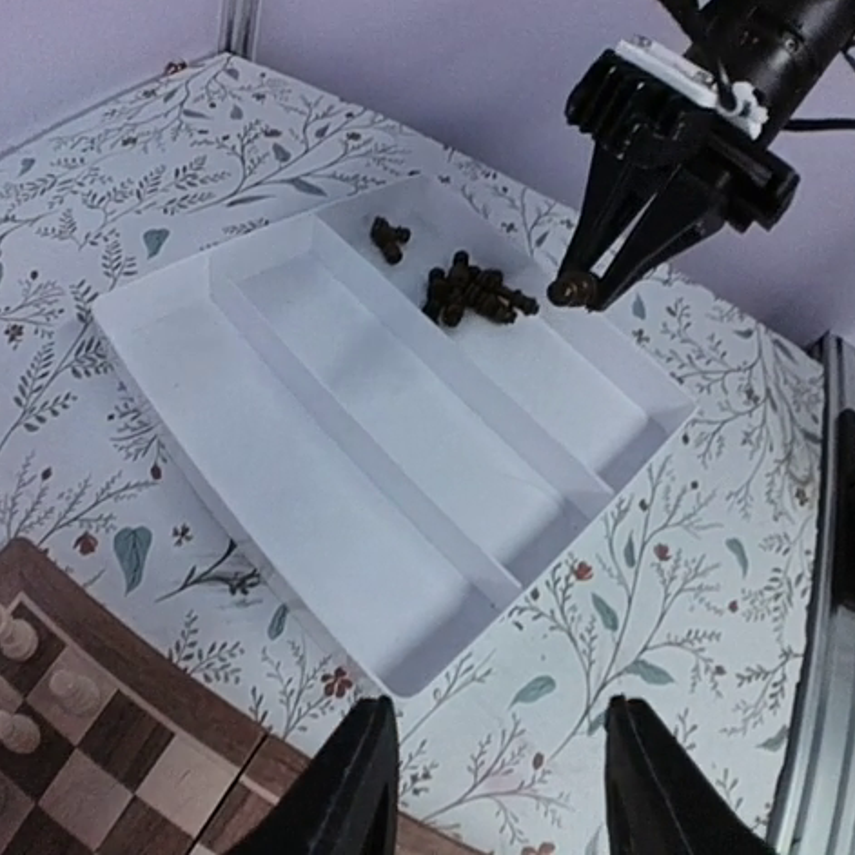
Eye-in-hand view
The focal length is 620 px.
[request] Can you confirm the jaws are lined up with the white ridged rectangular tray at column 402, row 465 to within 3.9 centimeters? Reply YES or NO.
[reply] NO
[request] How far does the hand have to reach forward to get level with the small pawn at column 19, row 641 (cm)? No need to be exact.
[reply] 6
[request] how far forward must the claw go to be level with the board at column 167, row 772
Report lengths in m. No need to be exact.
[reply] 0.04
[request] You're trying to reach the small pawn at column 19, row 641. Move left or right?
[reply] left
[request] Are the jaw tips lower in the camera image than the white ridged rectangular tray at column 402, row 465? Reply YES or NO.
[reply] YES
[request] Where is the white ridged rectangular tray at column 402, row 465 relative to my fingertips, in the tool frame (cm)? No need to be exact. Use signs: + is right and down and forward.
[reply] [-5, 7, 20]
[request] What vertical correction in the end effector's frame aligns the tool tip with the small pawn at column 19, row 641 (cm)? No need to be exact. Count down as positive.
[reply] 7
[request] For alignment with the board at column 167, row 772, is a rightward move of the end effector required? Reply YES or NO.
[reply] NO
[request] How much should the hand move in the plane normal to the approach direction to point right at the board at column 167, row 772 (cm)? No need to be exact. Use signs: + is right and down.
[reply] [-13, 12]
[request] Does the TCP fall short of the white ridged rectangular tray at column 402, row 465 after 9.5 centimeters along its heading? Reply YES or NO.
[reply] YES
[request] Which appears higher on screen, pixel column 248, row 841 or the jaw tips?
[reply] the jaw tips
